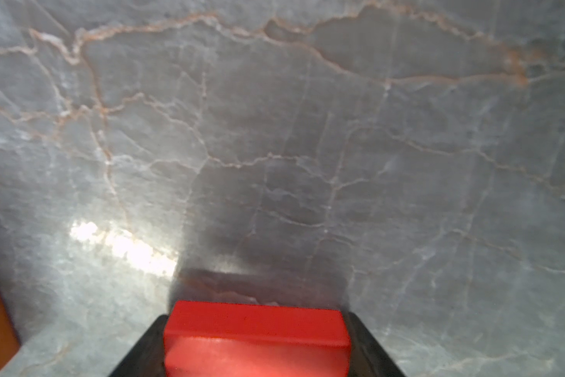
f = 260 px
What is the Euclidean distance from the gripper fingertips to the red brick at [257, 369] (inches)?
0.5 inches
